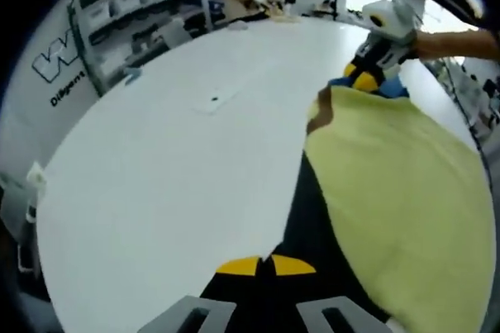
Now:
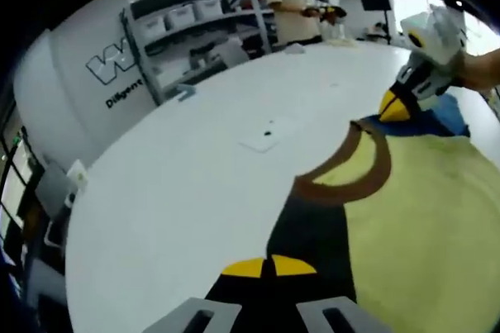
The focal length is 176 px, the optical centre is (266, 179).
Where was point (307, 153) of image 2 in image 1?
[251, 108]
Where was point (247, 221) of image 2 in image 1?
[201, 171]
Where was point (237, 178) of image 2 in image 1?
[187, 138]
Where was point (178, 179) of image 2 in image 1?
[131, 151]
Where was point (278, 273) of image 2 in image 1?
on the gripper
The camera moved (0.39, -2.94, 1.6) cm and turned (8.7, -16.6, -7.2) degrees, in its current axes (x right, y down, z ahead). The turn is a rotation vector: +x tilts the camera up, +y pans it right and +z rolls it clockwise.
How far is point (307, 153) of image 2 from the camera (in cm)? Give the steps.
Same point in image 1: (251, 108)
Lens distortion: too large to triangulate
Depth by eye ≈ 24.1 cm
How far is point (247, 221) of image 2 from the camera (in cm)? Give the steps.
Same point in image 1: (201, 171)
Lens distortion: small
Without the rotation = (201, 171) rotated by (-8.7, 16.6, 7.2) degrees = (254, 193)
Disparity in y = 193 - 221 = -28 px
Pixels from centre = 193 - 179 = 14 px
Depth = (focal length · move down - pixels from centre · move ahead) / disparity = (176 · (-2.94) - 14 · 1.6) / (-28) = (-517.44 - 22.4) / (-28) = -539.84 / (-28) = 19.3 cm
